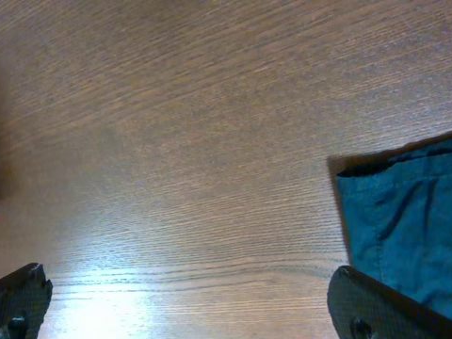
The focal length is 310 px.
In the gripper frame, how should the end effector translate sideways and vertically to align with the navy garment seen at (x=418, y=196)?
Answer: 150 millimetres to the right, 28 millimetres down
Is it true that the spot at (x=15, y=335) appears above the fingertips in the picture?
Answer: no
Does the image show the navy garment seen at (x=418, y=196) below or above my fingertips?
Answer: above
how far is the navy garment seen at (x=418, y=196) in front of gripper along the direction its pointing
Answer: 102 millimetres
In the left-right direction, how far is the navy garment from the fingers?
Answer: 150 millimetres to the right
